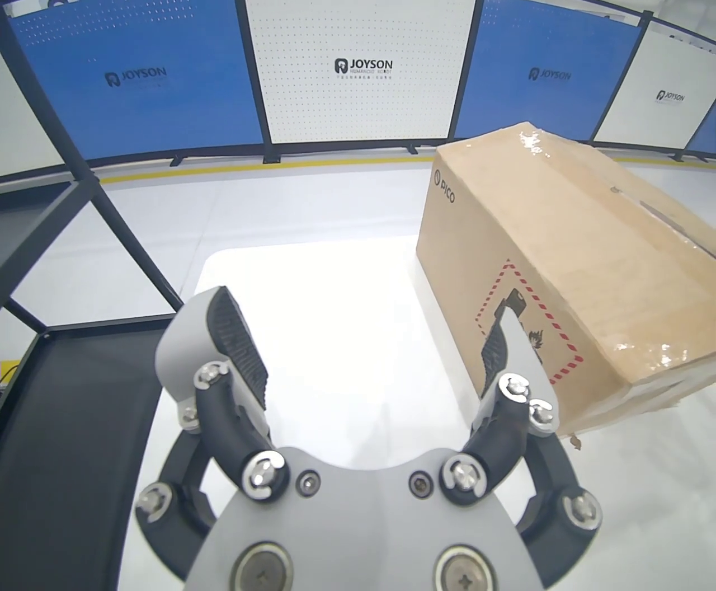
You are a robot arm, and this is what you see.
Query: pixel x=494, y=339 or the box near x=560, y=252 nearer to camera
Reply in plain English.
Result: In the depth comparison of pixel x=494, y=339 and the box near x=560, y=252, the closer one is pixel x=494, y=339.
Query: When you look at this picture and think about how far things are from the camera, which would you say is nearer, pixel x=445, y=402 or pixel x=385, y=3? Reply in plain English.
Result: In the comparison between pixel x=445, y=402 and pixel x=385, y=3, the closer to the camera is pixel x=445, y=402.
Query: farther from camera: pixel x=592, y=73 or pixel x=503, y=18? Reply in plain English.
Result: Of the two, pixel x=592, y=73 and pixel x=503, y=18, the farther is pixel x=592, y=73.
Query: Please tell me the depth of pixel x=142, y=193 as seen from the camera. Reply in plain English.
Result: Pixel x=142, y=193 has a depth from the camera of 180 centimetres.
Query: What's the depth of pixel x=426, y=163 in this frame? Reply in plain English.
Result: Along the camera's viewing axis, pixel x=426, y=163 is 221 centimetres out.
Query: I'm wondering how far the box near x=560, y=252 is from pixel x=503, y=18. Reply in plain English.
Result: The distance from pixel x=503, y=18 to the box near x=560, y=252 is 257 centimetres.
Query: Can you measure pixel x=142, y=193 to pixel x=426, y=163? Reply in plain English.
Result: The estimated distance from pixel x=426, y=163 to pixel x=142, y=193 is 215 centimetres.
